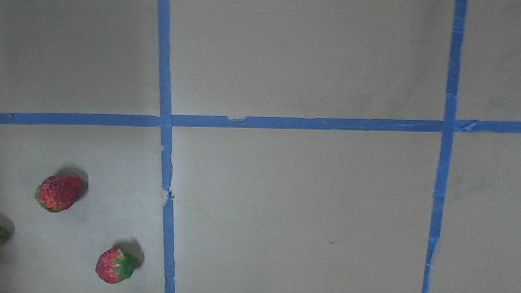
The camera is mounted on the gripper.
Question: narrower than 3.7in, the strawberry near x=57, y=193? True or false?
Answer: True.

